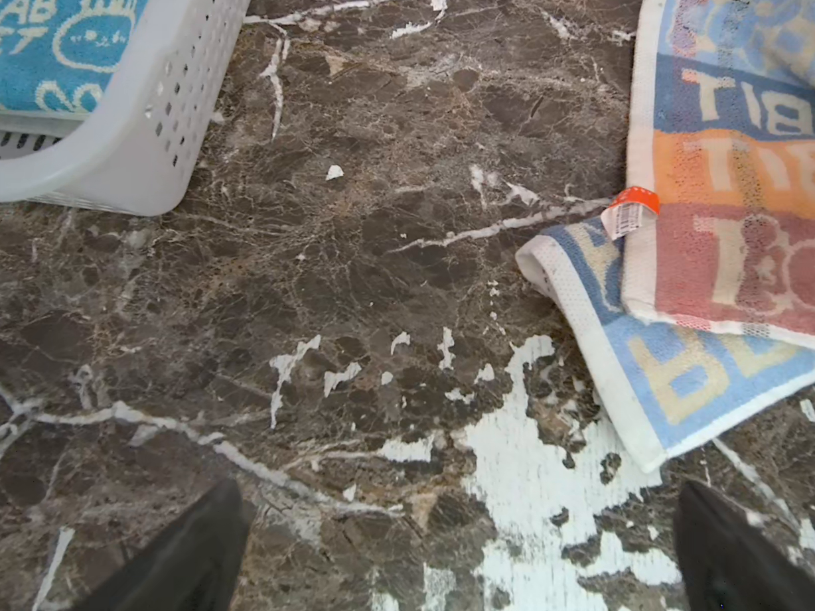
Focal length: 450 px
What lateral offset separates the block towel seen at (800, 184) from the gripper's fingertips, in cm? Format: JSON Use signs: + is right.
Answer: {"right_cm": 19.2}
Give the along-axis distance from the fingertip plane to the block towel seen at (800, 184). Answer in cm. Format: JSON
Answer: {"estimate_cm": 16.9}
